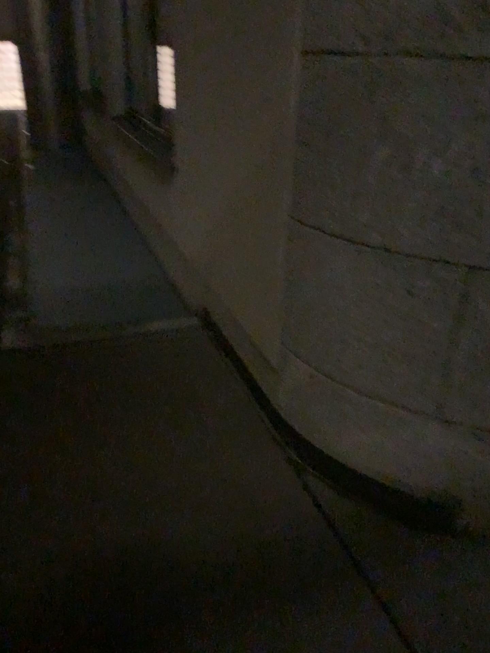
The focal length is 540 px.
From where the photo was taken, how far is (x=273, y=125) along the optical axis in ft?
6.25

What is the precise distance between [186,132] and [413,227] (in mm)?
1877

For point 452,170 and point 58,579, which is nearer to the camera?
point 452,170

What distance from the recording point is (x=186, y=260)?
3.35 metres

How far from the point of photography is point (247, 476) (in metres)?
2.08

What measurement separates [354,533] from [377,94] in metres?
1.38

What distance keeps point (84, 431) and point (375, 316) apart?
4.38ft

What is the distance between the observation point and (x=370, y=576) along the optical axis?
168 cm

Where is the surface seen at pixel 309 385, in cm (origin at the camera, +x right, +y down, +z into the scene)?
(24, 24, 201)

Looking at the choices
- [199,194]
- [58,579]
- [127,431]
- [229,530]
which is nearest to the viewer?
[58,579]

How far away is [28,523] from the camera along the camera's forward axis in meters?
1.87

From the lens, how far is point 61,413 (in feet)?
7.91

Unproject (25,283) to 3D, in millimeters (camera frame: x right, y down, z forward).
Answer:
(-1466, -243, 3648)

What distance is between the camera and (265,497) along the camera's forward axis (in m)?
1.98

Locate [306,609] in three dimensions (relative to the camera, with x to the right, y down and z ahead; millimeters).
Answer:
(182, 849, 1588)

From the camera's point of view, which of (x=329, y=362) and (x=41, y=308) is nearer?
(x=329, y=362)

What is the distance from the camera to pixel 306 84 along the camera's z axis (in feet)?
5.50

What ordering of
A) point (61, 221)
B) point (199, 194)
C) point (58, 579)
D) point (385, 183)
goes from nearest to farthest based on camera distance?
point (385, 183) < point (58, 579) < point (199, 194) < point (61, 221)

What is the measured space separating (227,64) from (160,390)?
1476mm

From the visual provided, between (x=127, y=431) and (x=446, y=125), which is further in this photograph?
(x=127, y=431)

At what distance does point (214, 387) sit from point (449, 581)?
130 cm

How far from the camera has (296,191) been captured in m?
1.83

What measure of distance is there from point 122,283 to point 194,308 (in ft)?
2.22
